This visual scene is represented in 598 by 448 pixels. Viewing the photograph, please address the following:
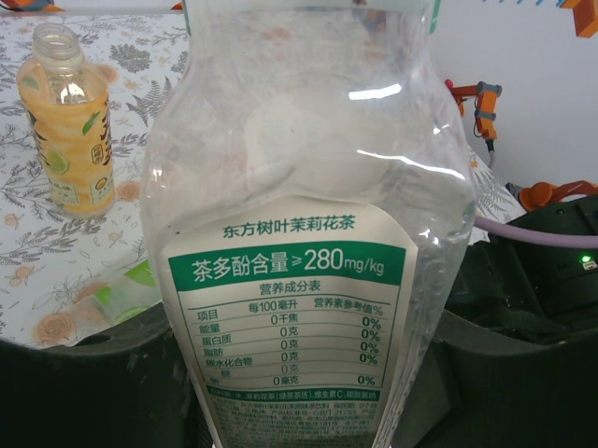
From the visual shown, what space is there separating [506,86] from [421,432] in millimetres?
846

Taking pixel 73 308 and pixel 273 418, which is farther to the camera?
pixel 73 308

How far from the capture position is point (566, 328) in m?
0.231

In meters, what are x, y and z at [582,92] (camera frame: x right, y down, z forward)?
(0.515, -0.237, 0.651)

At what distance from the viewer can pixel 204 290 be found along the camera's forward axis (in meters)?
0.066

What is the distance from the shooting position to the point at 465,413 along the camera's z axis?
0.061m

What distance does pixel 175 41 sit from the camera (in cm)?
60.8

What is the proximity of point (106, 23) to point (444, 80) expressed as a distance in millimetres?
697

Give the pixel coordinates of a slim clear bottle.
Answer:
(299,234)

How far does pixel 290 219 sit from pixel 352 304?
0.021m

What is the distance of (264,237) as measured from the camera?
62mm

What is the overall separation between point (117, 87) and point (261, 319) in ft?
1.825

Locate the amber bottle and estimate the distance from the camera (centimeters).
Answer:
(68, 131), 29.3 centimeters

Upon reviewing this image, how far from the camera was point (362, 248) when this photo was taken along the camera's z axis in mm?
64

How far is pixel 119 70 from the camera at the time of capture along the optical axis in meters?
0.534

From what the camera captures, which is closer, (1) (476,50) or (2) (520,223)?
(2) (520,223)

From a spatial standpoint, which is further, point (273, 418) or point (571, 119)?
point (571, 119)

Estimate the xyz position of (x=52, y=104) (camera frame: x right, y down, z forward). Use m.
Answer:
(-0.183, -0.091, 0.273)

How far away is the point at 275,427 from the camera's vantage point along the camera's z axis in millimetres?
83
